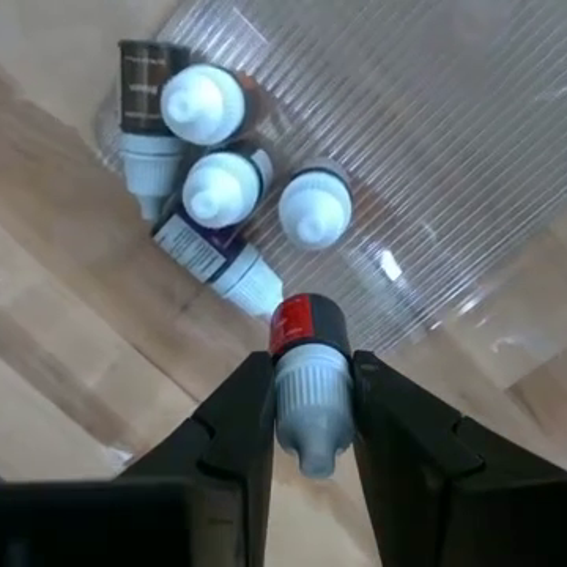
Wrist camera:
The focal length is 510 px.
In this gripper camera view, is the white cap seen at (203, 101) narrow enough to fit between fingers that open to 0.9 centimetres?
no
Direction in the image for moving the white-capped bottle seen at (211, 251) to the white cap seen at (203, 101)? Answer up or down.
up
